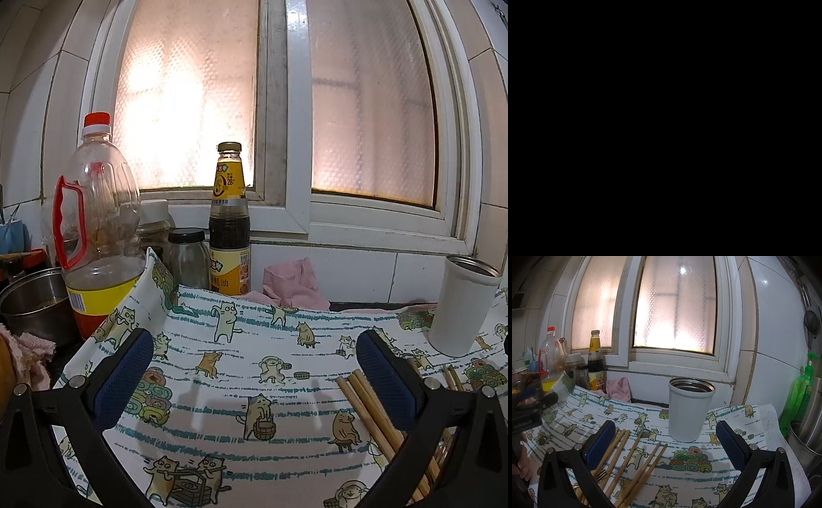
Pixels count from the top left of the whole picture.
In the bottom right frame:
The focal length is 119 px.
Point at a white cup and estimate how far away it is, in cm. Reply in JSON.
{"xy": [689, 409], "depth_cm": 19.5}
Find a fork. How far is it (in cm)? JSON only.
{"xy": [600, 475], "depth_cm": 12.7}
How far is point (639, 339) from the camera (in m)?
0.452
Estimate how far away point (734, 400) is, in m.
0.328
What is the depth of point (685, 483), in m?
0.134
